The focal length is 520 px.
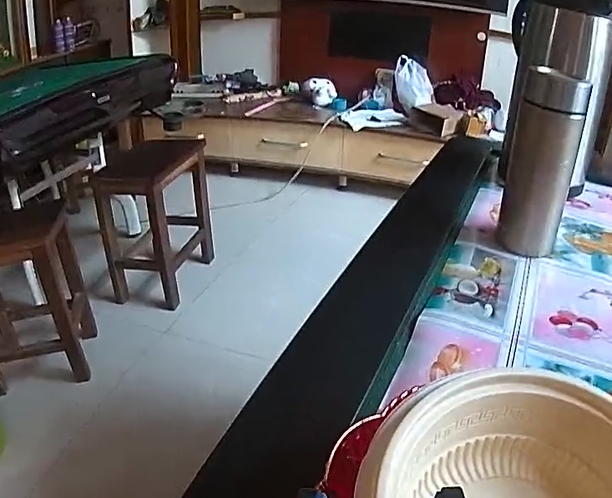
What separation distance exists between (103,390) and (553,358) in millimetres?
1314

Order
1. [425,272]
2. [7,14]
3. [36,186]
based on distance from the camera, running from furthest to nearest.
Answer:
[7,14] → [36,186] → [425,272]

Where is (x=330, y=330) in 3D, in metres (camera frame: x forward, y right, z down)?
(0.386, 0.018, 0.061)

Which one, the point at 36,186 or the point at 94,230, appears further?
the point at 94,230

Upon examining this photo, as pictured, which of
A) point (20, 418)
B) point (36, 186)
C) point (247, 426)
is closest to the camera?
point (247, 426)

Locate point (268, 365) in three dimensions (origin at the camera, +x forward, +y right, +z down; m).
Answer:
(1.437, -0.110, 0.327)

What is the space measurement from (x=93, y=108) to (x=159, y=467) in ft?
3.694

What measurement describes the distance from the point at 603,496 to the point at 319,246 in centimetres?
181.6

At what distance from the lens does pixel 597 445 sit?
193 mm

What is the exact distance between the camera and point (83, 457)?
1166mm

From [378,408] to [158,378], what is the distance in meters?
1.219

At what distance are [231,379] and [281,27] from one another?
2.032 m

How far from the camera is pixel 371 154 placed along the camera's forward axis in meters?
2.339

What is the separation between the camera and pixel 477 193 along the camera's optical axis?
62.2 cm

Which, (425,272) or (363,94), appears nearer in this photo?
(425,272)

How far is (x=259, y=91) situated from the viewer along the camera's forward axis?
277.6 centimetres

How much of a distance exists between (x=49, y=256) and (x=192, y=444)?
0.619m

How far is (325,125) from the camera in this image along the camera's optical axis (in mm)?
2378

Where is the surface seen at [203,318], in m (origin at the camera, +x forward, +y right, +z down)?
(1.634, -0.333, 0.215)

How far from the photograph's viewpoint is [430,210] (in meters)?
0.568

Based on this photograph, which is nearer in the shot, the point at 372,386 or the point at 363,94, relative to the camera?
the point at 372,386

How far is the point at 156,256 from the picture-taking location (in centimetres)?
163.5

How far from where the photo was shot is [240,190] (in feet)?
8.172
